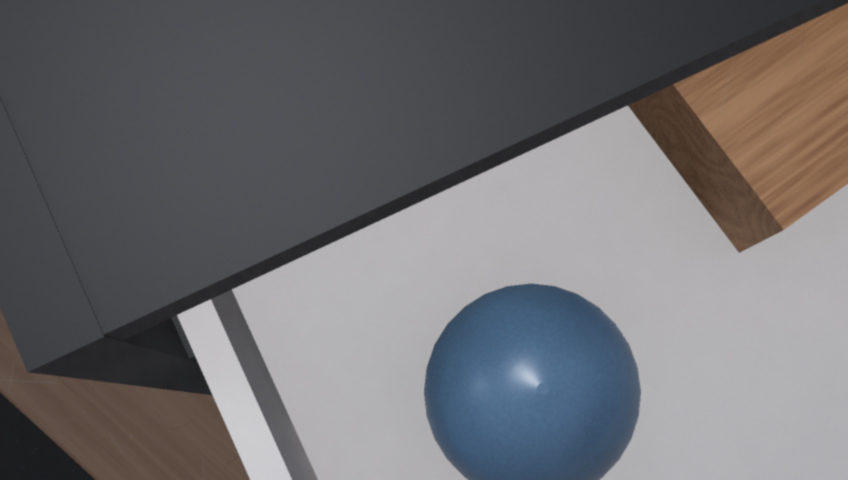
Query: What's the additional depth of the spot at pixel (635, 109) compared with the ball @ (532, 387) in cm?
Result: 5.9 cm farther.
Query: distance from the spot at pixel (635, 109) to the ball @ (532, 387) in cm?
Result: It comes to 9.6 cm.
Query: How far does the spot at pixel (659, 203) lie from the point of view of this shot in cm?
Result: I'd say 32.2 cm.
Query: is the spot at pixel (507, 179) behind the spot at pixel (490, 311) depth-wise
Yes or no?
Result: Yes.
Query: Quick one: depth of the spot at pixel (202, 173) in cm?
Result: Approximately 23.5 cm.
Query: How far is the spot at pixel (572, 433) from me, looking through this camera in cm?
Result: 26.4 cm, roughly.
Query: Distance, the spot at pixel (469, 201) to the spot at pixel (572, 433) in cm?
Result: It's about 8.1 cm.
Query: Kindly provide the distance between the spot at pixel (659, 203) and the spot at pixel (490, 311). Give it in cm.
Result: I get 7.2 cm.
